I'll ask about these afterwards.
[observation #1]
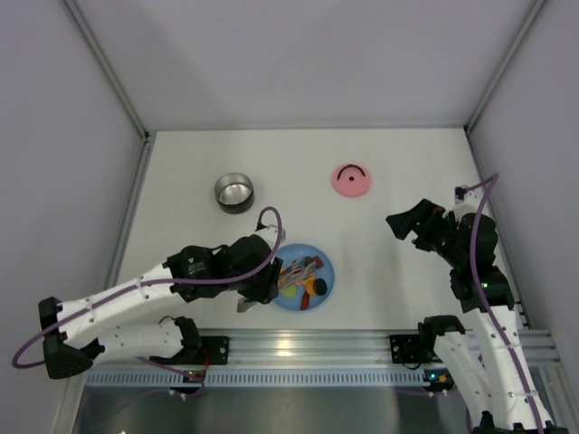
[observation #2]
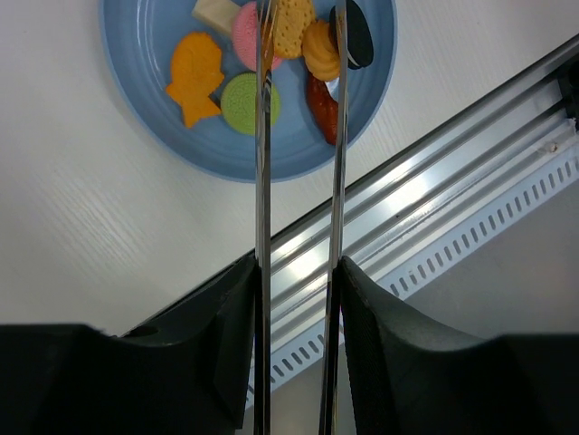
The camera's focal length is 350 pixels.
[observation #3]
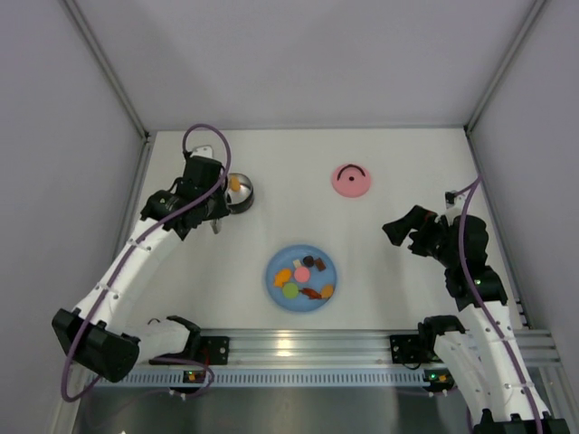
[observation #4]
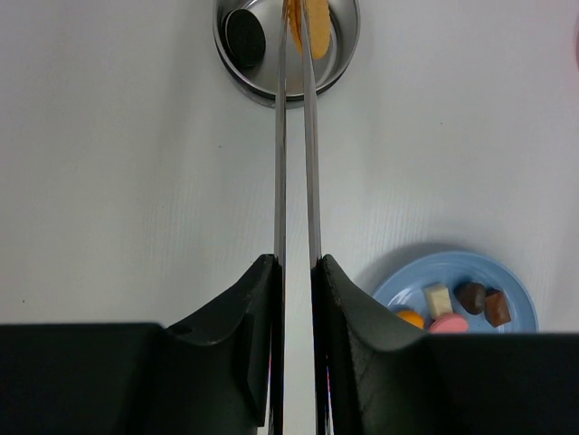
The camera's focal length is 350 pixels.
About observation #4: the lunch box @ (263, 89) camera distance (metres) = 0.285
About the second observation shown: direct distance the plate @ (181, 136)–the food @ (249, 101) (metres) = 0.055
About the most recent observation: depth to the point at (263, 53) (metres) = 0.319
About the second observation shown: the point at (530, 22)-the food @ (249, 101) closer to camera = food @ (249, 101)
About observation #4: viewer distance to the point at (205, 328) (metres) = 0.075
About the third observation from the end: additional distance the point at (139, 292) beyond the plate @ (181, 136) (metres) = 0.046
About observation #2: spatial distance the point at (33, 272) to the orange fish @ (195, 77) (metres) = 0.198
